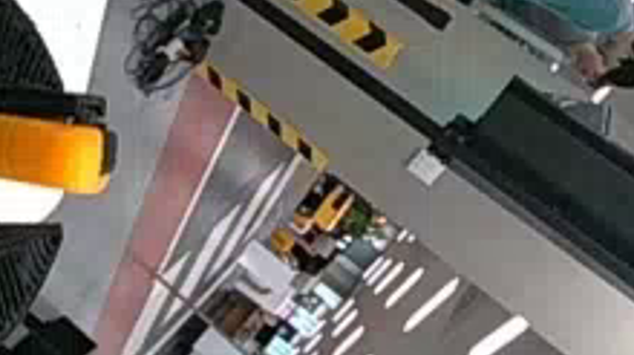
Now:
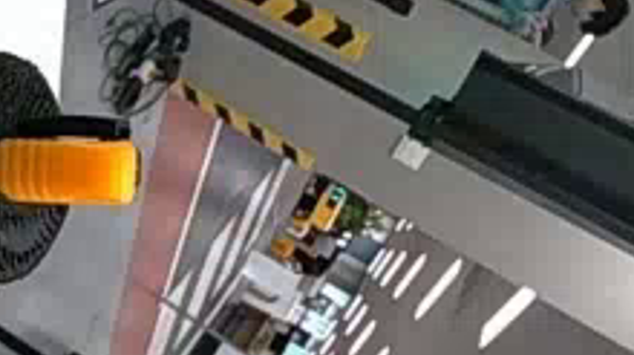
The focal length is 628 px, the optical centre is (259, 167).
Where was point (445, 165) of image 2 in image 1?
[459, 185]
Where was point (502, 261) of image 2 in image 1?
[500, 287]
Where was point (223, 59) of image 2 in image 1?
[252, 47]
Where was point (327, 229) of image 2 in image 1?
[328, 229]
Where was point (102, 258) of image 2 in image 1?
[104, 227]
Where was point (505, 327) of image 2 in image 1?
[493, 353]
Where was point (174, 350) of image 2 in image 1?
[161, 327]
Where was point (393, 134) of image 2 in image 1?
[411, 146]
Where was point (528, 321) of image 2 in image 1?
[517, 350]
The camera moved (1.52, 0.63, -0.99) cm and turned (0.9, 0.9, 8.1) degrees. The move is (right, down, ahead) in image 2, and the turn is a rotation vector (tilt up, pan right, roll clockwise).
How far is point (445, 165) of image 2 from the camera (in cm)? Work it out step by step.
In image 1: (459, 185)
Lens distortion: small
With the camera's turn undone = (459, 185) rotated by (-0.9, -0.9, -8.1) degrees = (449, 167)
Parallax in x = 449 - 445 = 4 px, too small to triangulate
Depth ≈ 259.5 cm
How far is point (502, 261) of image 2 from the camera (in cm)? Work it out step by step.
In image 1: (500, 287)
Lens distortion: small
With the camera's turn undone = (500, 287) rotated by (-0.9, -0.9, -8.1) degrees = (505, 262)
Parallax in x = 505 - 502 = 3 px, too small to triangulate
Depth ≈ 270.4 cm
